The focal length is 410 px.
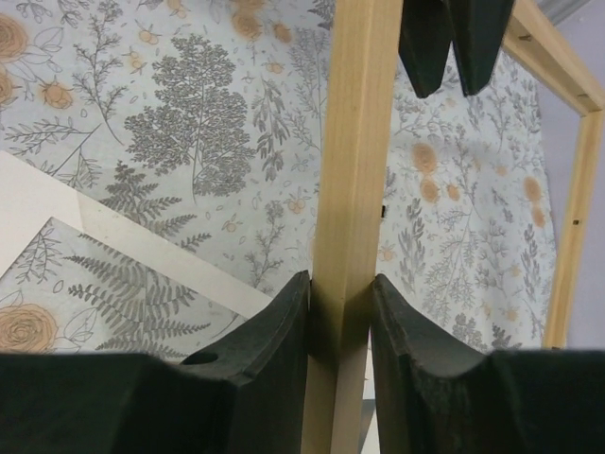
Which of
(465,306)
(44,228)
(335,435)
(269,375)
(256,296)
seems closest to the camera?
(269,375)

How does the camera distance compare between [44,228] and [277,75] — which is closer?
[44,228]

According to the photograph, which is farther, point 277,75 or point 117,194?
point 277,75

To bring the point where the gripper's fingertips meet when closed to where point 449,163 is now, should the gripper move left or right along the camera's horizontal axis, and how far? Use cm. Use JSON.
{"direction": "right", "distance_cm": 16.9}

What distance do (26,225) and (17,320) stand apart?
63 millimetres

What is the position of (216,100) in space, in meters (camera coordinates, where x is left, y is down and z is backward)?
(0.076, -0.114, -0.381)

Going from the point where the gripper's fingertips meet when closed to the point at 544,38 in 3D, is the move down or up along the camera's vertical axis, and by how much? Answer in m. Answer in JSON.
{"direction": "up", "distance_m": 0.120}

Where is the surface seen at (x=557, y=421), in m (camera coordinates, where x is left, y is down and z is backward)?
(-0.019, 0.014, -0.028)

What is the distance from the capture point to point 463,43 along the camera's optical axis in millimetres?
146

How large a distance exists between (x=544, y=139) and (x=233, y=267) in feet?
1.728

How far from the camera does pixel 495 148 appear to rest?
1.778ft

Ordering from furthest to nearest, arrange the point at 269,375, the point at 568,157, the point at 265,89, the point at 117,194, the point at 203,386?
the point at 568,157 → the point at 265,89 → the point at 117,194 → the point at 269,375 → the point at 203,386

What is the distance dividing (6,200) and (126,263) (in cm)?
8.6

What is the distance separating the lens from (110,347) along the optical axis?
298 millimetres

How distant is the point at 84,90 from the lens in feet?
1.100

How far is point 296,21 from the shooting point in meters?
0.444

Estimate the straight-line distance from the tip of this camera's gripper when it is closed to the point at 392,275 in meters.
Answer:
0.280

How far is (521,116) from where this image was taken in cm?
58.9

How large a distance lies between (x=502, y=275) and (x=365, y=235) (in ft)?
1.402

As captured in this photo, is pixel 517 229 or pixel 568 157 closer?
pixel 517 229

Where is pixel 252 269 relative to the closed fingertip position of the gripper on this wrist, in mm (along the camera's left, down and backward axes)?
(55, 16, -207)

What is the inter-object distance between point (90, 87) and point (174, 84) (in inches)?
2.55

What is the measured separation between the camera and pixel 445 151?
49.5 centimetres

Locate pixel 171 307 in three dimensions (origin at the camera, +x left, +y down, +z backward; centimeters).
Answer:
(9.8, 6.2, -32.1)

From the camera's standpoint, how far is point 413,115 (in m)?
0.486

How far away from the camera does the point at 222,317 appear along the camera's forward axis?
33.4cm
